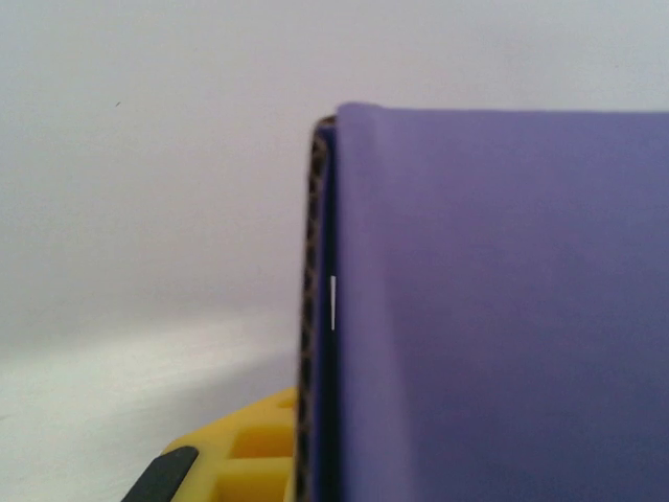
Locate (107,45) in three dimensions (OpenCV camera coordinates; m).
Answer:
(-0.086, -0.079, 0.156)

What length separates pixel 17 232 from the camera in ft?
0.457

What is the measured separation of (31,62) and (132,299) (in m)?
0.093

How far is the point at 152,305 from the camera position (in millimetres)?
151

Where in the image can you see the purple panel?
(503,313)

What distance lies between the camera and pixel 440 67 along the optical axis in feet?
0.695

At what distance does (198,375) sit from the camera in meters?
0.154

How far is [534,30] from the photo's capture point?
0.240 meters

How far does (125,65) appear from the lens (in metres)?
0.158

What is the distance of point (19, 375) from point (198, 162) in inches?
3.78

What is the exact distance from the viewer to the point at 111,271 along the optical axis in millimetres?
148

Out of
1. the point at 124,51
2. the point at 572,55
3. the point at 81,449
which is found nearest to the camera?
the point at 81,449

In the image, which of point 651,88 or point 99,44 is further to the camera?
point 651,88

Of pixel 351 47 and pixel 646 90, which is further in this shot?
pixel 646 90

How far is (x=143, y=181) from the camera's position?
0.510ft

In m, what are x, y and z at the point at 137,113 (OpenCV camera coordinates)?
(-0.075, -0.053, 0.157)

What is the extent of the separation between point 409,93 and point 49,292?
176mm

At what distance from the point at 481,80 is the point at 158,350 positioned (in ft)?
0.678
